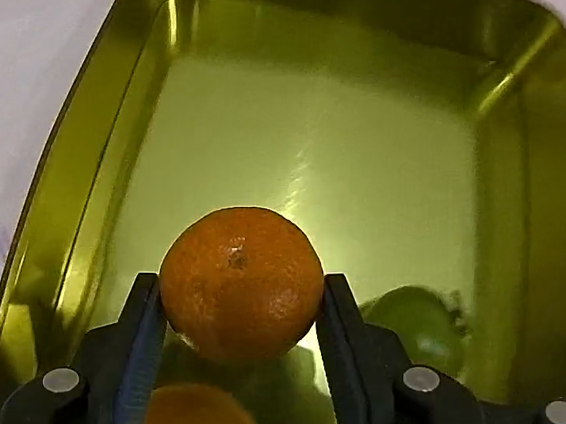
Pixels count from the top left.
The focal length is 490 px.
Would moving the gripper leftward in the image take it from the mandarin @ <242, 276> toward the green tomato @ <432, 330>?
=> no
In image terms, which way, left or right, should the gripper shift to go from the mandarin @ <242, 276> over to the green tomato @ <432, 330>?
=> right
